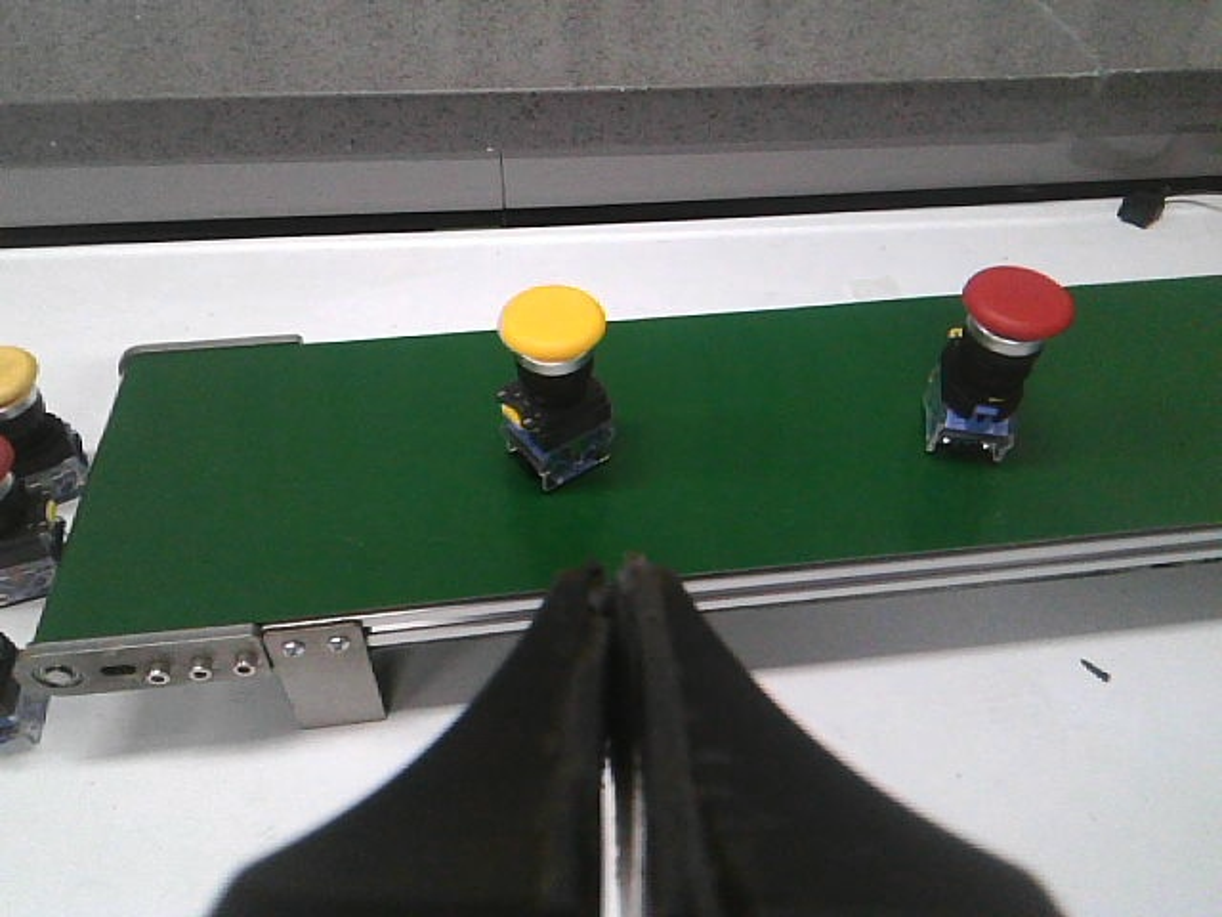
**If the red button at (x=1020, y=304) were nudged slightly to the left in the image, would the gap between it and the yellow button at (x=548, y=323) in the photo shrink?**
yes

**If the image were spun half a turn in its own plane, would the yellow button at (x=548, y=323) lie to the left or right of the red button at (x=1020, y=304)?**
right

